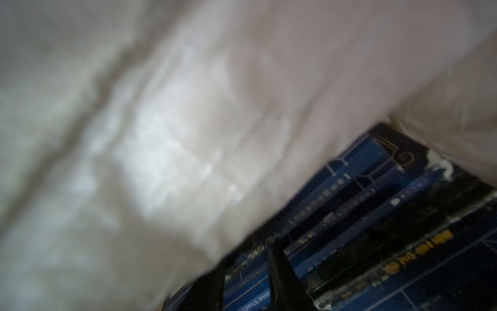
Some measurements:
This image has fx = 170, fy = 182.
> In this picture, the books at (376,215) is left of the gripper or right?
right
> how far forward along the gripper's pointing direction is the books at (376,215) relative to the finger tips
1.1 centimeters
